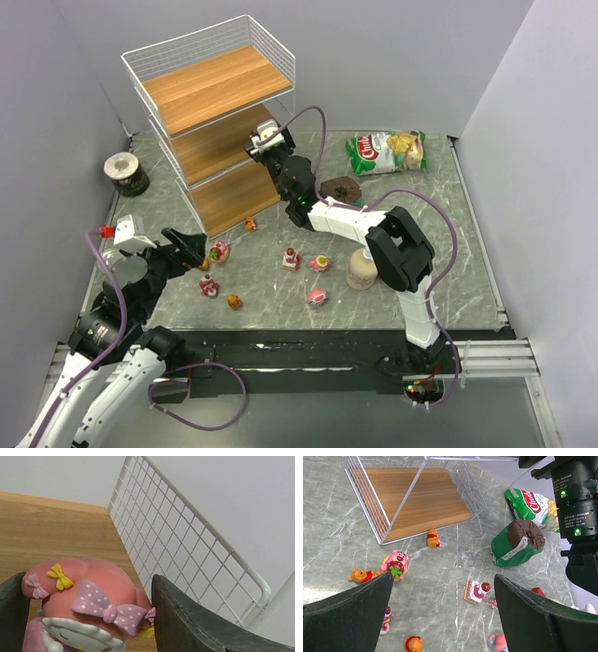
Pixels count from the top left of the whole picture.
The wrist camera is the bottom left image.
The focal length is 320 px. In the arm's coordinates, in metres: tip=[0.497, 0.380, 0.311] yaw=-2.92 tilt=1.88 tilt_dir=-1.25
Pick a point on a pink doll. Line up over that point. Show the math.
Pink doll: pixel (78, 583)
Spot straight below the gripper: (69, 640)
Offset right in the picture ≈ -0.007 m, ignoring height (the point only appears right of the landing spot because of the viewpoint)
Offset up in the picture ≈ -0.018 m, ignoring height (the point only appears above the landing spot because of the viewpoint)
Picture right, in the arm's axes = (cos(yaw), sin(yaw)) = (cos(-2.92), sin(-2.92)) = (-0.976, -0.220)
Picture up, in the arm's axes = (-sin(yaw), cos(yaw)) = (0.220, -0.976)
Move = offset right * picture right + offset up * picture up = -0.007 * (-0.976, -0.220) + (-0.018) * (0.220, -0.976) = (0.003, 0.019) m
Target = tip + move = (0.497, 0.380) + (0.003, 0.019) = (0.500, 0.399) m
Distance to move = sqrt(0.003^2 + 0.019^2) = 0.019 m
Lined up to begin with (within 0.02 m)? 0.019 < 0.02, so yes
